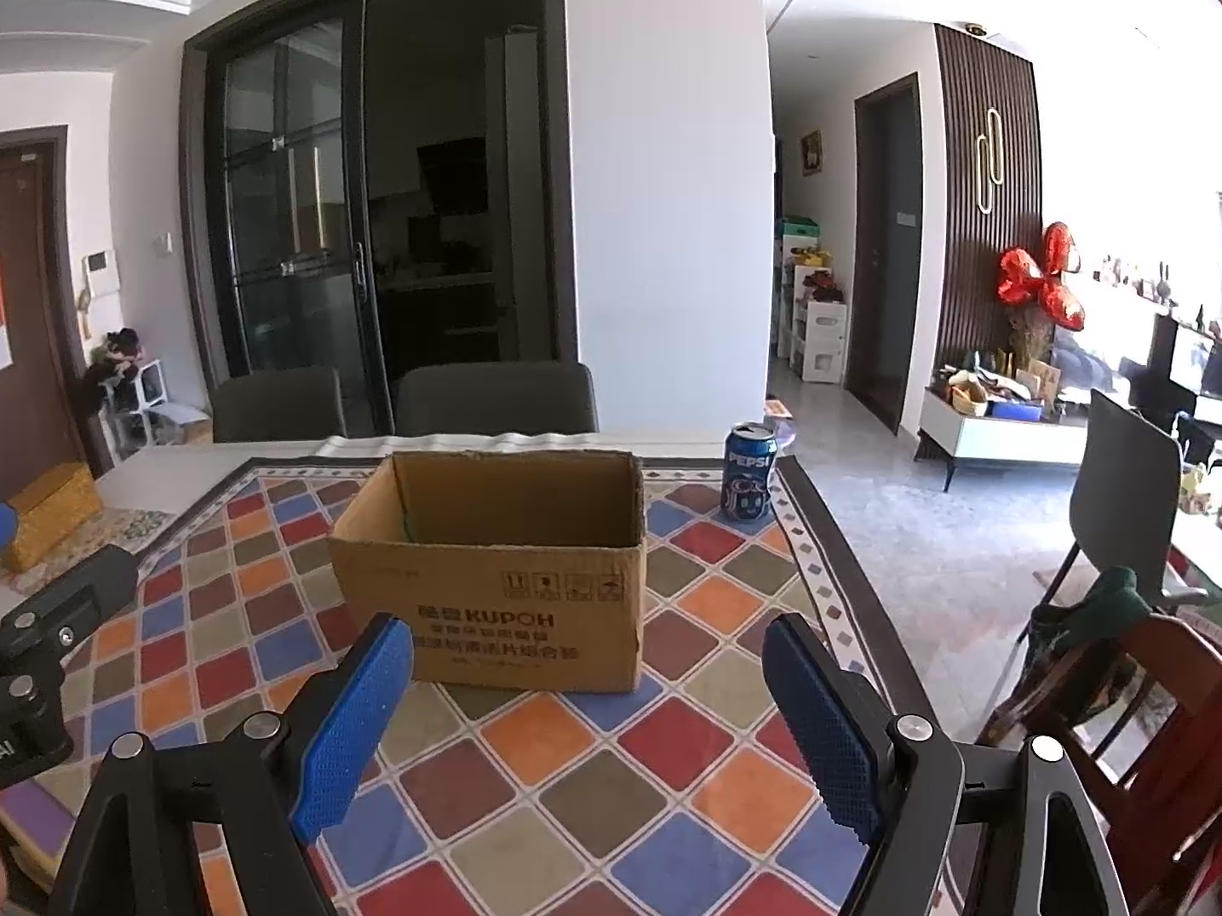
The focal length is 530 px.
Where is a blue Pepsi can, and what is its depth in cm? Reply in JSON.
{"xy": [752, 448], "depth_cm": 58.6}
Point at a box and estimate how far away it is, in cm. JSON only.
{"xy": [511, 563], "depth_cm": 34.0}
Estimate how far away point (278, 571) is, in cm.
55.5
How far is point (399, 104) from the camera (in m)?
2.292
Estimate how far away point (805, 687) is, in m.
0.090
